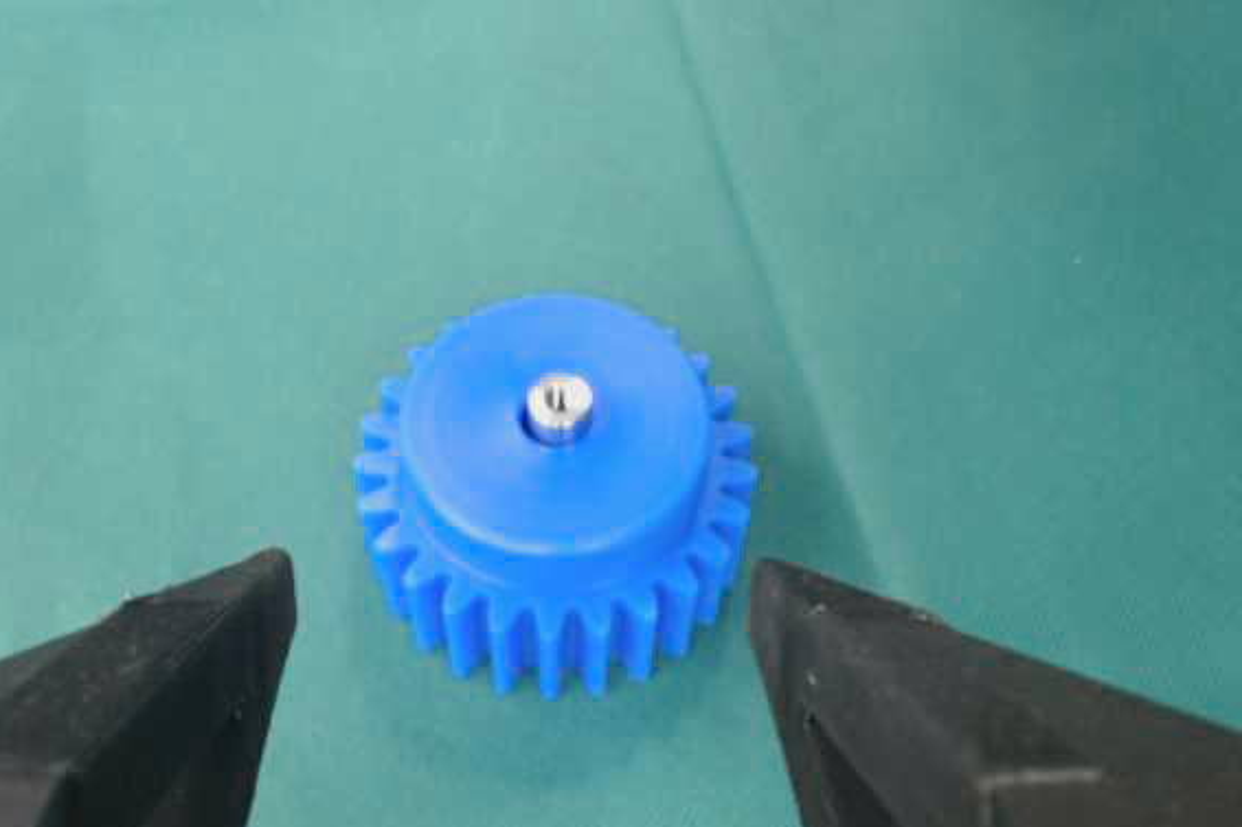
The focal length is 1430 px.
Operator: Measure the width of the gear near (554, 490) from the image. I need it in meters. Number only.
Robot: 0.078
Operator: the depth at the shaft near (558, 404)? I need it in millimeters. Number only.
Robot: 267
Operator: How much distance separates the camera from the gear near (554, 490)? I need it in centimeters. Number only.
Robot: 25.9
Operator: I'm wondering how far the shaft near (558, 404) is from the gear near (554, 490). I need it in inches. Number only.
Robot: 0.7
